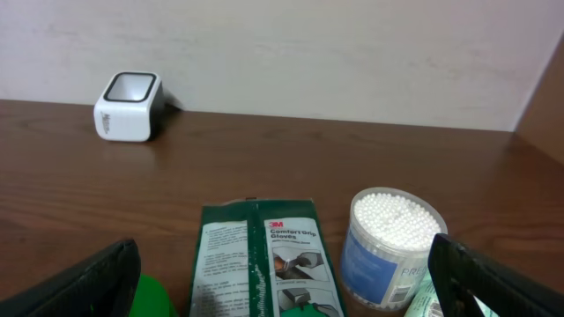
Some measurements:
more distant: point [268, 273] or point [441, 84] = point [441, 84]
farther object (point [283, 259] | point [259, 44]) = point [259, 44]
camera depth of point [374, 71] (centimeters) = 58
